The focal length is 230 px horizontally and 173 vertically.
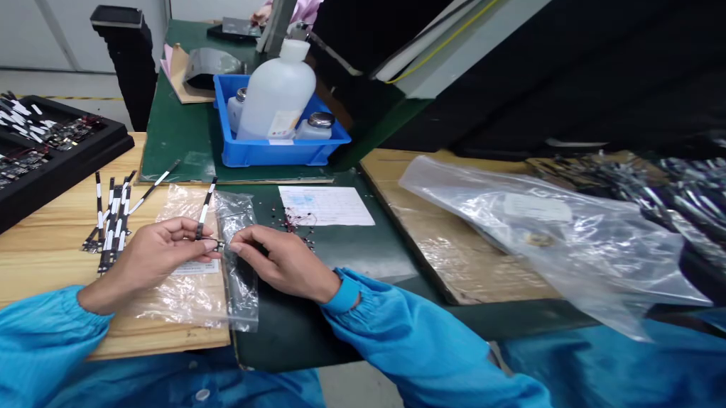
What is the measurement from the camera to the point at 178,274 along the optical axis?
233 millimetres

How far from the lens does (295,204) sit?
15.75 inches

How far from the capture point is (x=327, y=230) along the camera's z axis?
1.321 ft

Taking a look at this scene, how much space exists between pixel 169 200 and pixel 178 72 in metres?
0.49

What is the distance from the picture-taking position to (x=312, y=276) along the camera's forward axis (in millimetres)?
259

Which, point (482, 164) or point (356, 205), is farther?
point (482, 164)

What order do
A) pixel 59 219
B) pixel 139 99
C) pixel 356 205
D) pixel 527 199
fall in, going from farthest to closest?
pixel 139 99, pixel 527 199, pixel 356 205, pixel 59 219

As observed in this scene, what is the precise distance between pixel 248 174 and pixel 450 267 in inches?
13.84

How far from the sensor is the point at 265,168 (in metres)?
0.39

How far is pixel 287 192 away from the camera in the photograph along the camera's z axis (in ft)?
1.34

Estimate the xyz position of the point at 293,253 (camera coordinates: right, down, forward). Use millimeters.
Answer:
(-62, 71, 248)

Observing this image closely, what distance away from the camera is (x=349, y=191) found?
1.600 ft

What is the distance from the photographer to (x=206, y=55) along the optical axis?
51.4cm

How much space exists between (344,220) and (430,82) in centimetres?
26.4

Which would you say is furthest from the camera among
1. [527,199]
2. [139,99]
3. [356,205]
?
[139,99]

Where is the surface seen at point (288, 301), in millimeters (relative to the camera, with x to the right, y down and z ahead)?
(-87, 175, 318)

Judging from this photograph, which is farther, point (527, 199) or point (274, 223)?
point (527, 199)

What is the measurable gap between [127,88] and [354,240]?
107.7 cm

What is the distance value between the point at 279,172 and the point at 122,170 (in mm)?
288

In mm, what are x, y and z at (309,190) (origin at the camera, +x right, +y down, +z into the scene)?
(-82, -31, 438)

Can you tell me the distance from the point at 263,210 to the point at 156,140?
0.911 ft

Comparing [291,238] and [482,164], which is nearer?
[291,238]

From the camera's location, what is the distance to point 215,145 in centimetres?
36.9
